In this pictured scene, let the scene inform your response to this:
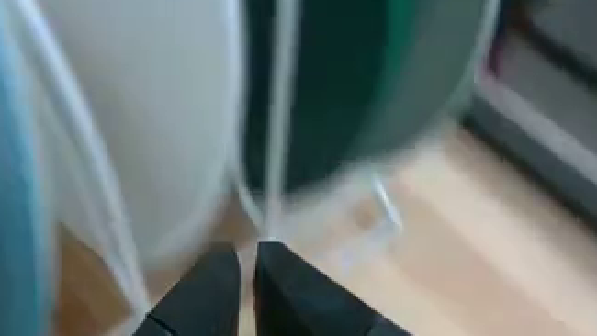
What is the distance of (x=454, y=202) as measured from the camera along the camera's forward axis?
34.4 centimetres

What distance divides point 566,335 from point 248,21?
0.764 feet

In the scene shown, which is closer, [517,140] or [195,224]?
[195,224]

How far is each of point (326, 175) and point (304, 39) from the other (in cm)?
6.1

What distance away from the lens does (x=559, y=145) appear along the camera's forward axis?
357 millimetres

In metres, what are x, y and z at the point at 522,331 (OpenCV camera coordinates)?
(0.107, 0.080, 0.311)

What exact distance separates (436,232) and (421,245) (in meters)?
0.012

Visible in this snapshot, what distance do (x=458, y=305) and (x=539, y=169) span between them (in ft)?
0.303

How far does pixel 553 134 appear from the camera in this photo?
362mm

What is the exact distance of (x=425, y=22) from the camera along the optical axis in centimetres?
19.5

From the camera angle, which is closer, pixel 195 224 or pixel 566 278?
pixel 195 224

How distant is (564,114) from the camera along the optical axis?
152.1 centimetres

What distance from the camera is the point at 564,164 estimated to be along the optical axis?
0.353 meters

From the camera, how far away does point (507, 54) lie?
1.602 meters

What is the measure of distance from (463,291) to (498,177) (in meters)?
0.075

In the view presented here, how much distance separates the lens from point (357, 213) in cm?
33.0

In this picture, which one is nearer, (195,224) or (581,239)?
(195,224)

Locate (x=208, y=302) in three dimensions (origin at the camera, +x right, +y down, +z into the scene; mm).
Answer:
(-12, 18, 78)

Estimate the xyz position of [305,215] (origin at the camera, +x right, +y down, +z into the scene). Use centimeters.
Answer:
(0.2, 2.5, 32.3)

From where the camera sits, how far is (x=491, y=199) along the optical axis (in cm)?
34.8

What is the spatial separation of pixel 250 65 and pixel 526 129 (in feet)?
0.712
